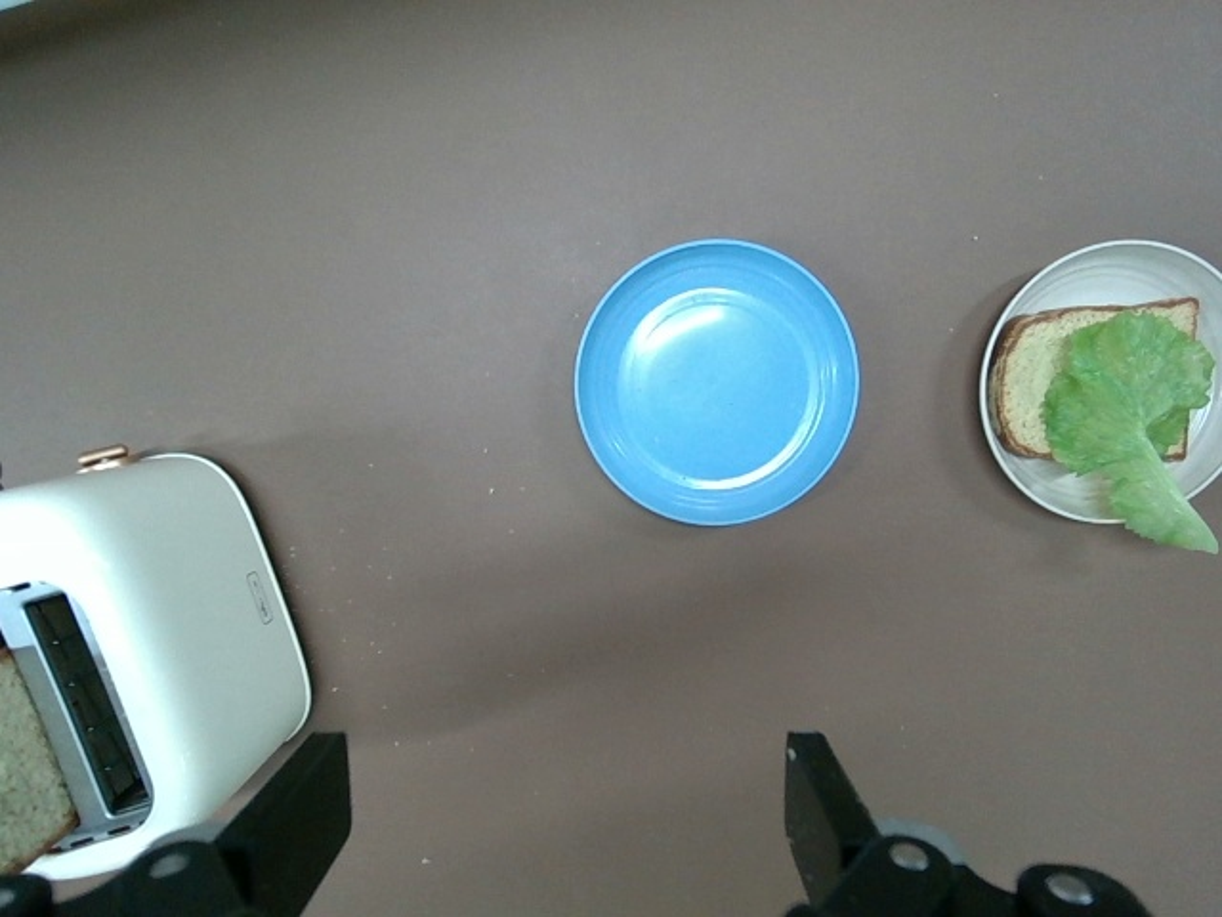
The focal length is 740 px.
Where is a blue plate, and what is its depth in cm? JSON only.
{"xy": [716, 383], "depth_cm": 53.1}
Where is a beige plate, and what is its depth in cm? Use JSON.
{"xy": [1062, 493], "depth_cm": 53.7}
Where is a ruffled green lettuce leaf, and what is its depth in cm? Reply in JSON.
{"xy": [1125, 400], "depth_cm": 48.6}
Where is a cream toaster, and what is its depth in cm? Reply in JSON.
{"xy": [193, 612], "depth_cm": 44.0}
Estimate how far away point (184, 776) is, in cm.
40.8
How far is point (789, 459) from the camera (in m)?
0.535
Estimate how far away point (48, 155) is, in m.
0.520
